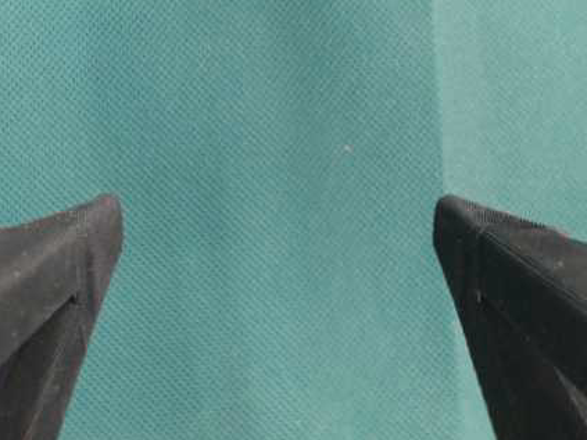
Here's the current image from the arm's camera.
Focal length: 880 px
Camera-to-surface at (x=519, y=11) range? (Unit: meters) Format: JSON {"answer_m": 0.222}
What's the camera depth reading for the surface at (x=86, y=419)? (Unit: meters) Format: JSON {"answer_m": 0.213}
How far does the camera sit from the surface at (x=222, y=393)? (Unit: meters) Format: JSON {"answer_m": 0.216}
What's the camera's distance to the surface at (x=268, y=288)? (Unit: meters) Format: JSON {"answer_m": 0.217}
